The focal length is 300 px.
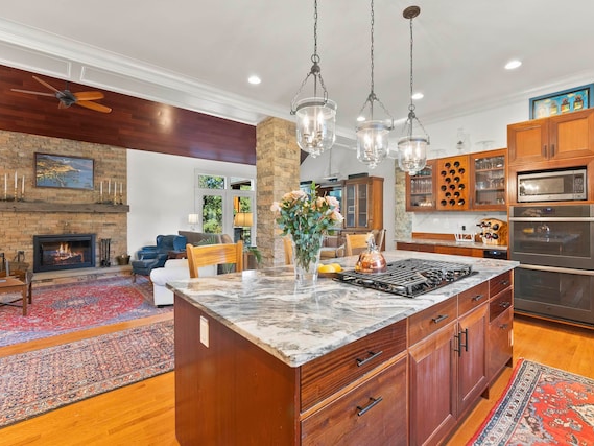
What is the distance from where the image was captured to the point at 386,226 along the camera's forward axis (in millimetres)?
7316

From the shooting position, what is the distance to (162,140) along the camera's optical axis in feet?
23.1

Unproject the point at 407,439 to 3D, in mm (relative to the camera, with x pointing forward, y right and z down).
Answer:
(1237, 458, 891)

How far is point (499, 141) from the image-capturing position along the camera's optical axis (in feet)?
13.2

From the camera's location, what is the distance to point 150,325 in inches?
137

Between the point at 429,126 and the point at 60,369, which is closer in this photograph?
the point at 60,369

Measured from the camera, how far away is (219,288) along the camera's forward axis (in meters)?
1.53

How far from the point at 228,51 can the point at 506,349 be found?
3.62 metres

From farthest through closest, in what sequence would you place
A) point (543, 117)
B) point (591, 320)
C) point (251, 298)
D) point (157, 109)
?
point (157, 109), point (543, 117), point (591, 320), point (251, 298)

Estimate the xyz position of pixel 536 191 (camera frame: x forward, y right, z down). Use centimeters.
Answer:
(327, 265, -35)

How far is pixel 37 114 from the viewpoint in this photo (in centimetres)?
569

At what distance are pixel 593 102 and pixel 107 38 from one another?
5.14 meters

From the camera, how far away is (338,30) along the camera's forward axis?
106 inches

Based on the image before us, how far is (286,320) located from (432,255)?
79.9 inches

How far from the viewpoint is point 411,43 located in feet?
9.23

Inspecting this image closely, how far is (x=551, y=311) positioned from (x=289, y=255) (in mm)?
2927

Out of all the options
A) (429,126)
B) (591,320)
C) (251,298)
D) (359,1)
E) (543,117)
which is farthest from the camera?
(429,126)

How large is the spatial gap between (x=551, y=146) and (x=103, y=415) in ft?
15.1

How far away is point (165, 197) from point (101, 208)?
1.35 meters

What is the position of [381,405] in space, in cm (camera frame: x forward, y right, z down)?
(111, 31, 67)

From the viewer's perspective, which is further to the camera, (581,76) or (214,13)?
(581,76)

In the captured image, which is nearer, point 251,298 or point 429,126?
point 251,298

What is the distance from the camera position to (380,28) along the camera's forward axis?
8.67 ft
